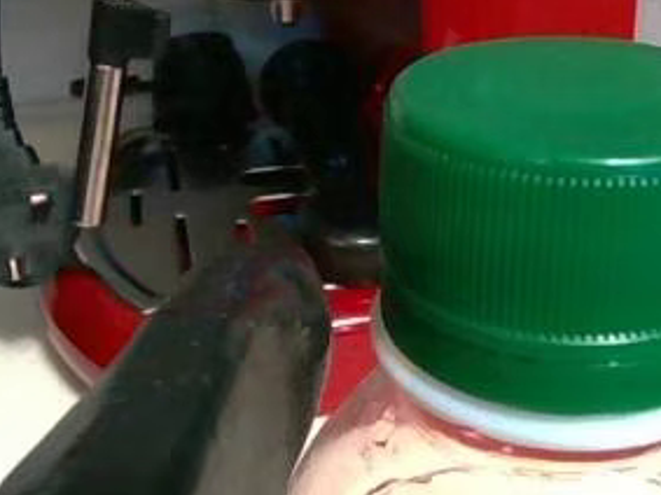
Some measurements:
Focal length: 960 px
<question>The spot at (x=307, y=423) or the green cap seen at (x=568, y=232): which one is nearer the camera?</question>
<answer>the green cap seen at (x=568, y=232)</answer>
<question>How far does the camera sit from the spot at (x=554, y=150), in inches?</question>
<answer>roughly 2.5 in</answer>
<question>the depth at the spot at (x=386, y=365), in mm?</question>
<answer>roughly 84 mm</answer>
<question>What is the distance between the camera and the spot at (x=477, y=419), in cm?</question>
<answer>roughly 7.5 cm</answer>
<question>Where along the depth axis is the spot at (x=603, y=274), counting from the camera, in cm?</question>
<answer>roughly 6.4 cm</answer>
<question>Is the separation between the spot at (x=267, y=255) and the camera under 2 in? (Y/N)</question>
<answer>N</answer>
